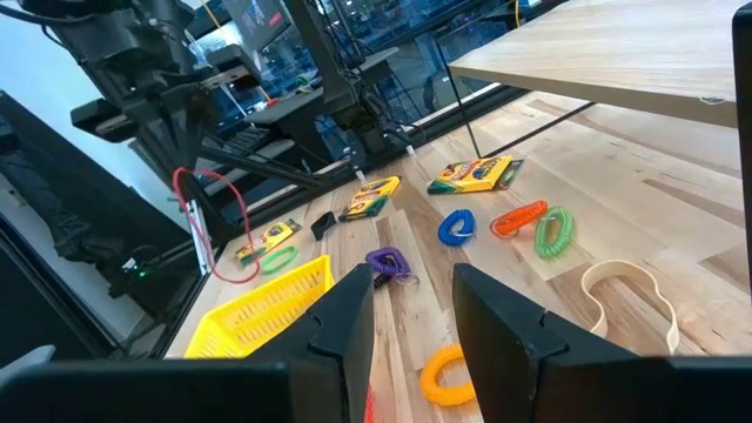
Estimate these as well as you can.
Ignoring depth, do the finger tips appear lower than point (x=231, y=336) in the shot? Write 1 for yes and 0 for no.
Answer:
0
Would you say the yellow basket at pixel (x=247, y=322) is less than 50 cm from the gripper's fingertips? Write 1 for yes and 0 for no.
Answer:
1
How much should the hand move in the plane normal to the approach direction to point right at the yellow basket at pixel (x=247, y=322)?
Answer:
left by 16.1 cm; down by 19.5 cm
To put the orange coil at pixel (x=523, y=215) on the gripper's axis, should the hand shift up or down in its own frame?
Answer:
down
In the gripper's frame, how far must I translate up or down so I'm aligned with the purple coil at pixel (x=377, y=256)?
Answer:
down by 13.7 cm
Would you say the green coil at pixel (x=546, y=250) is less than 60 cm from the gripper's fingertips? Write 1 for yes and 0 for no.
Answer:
1
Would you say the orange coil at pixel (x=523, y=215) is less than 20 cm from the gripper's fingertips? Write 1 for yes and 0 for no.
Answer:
0
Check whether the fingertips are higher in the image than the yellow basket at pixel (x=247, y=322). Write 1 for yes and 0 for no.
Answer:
1
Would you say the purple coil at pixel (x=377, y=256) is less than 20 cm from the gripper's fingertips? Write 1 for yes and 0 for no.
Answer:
0
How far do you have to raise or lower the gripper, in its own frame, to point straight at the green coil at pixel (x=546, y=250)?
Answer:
down by 9.0 cm
